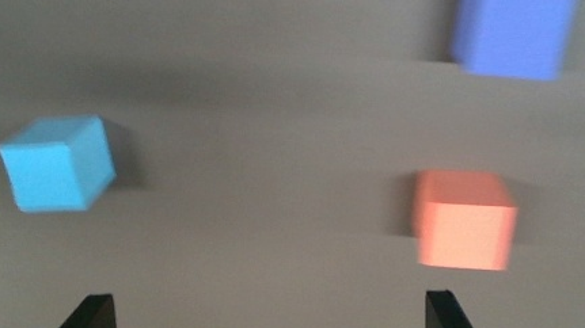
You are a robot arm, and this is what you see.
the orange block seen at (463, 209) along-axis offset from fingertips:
24.5 cm
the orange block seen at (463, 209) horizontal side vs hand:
right
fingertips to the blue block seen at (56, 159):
30.9 cm
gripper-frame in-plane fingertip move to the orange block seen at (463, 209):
13.7 cm to the right, 4.7 cm down
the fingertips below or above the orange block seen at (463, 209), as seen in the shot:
below
